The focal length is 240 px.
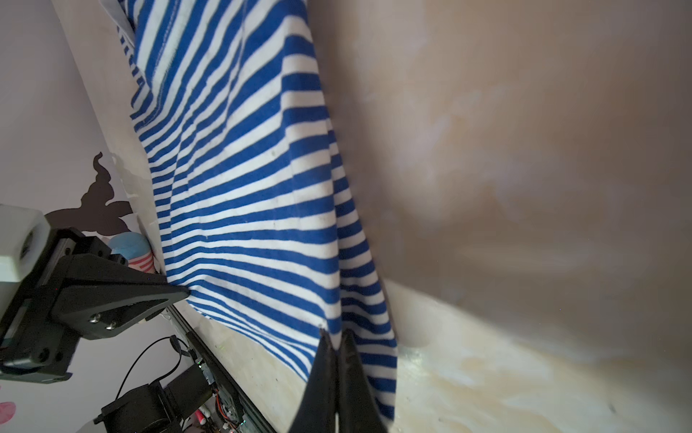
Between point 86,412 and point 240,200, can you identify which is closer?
point 240,200

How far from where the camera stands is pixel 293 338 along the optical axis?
13.8 centimetres

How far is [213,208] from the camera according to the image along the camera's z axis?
15.4 cm

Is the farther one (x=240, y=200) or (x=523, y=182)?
(x=240, y=200)

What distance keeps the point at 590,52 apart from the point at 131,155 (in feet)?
1.641

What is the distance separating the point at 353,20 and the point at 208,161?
104 millimetres

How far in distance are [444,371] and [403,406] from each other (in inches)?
1.70

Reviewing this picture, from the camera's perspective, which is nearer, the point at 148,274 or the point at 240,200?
the point at 240,200

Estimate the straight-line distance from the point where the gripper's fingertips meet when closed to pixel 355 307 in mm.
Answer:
19

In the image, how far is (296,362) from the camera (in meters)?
0.152

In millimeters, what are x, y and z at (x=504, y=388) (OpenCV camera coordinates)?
(62, 63, 90)

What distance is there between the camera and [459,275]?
8.8cm

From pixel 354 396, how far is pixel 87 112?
72.0 cm

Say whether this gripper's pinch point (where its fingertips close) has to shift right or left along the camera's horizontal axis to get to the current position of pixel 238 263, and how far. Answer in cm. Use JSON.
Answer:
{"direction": "left", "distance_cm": 6.1}

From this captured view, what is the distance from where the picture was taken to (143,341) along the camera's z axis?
2.082 feet

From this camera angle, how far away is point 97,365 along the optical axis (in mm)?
572

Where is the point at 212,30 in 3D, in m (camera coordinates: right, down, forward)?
(-0.053, -0.070, 0.103)

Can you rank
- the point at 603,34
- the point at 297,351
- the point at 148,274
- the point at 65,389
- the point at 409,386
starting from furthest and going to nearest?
the point at 65,389, the point at 148,274, the point at 297,351, the point at 409,386, the point at 603,34

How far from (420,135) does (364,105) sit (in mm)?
23

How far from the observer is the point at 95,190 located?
1.752ft

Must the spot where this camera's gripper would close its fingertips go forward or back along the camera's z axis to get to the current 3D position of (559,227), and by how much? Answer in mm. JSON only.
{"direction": "back", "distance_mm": 29}

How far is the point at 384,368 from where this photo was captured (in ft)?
0.361

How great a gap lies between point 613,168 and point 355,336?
101 mm

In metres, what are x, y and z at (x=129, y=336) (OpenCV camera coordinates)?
(-0.522, 0.309, 0.611)

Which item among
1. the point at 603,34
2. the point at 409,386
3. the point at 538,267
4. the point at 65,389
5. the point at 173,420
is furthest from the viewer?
the point at 65,389

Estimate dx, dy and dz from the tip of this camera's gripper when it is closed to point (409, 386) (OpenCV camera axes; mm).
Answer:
(38, 36, 29)

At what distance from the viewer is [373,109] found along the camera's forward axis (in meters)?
0.086
